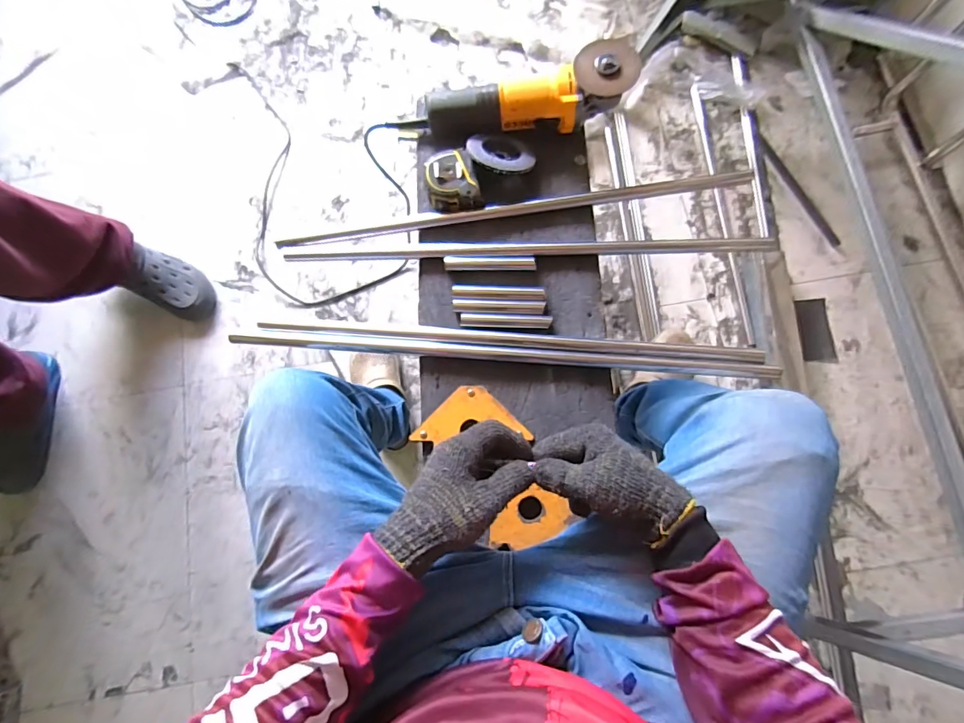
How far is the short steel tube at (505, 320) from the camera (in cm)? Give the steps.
Edge pixels: (458, 319), (552, 322)
True span ≈ 12.6 cm
Span in pixels = √((552 − 458)² + (322 − 319)²) = 94 px
Focal length ≈ 450 px
Distance from the camera = focal length × true span / span in pixels = 450 × 12.6 / 94 = 60.3 cm
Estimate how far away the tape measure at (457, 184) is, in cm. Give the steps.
Edge pixels: (443, 151), (459, 211)
True span ≈ 8.7 cm
Span in pixels = √((459 − 443)² + (211 − 151)²) = 62 px
Distance from the camera = focal length × true span / span in pixels = 450 × 8.7 / 62 = 63.1 cm
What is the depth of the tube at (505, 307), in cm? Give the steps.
Edge pixels: (452, 305), (546, 307)
True span ≈ 12.4 cm
Span in pixels = √((546 − 452)² + (307 − 305)²) = 94 px
Distance from the camera = focal length × true span / span in pixels = 450 × 12.4 / 94 = 59.4 cm
